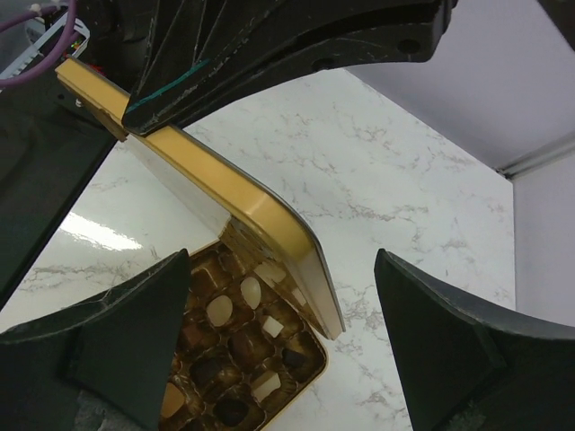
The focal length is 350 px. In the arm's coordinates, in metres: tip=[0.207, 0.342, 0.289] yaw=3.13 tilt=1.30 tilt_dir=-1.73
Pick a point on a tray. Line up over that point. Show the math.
Tray: at (310, 373)
Where the gripper would land: (281, 265)
Gap right in the image ≈ 0.146 m
Gap up in the image ≈ -0.049 m
Image right, in the arm's axes = (cos(yaw), sin(yaw)) = (cos(3.13), sin(3.13)) = (-1.000, 0.012)
Image up, in the arm's axes = (-sin(yaw), cos(yaw)) = (-0.012, -1.000)
Move = gap right * image right + gap up * image up = 0.146 * (-1.000, 0.012) + (-0.049) * (-0.012, -1.000) = (-0.145, 0.051) m
New position = tip + move = (0.207, 0.342) + (-0.145, 0.051) = (0.062, 0.393) m
Length of the move = sqrt((-0.145)^2 + 0.051^2) = 0.154 m
Lined up already (within 0.02 m)? 0.154 >= 0.02, so no
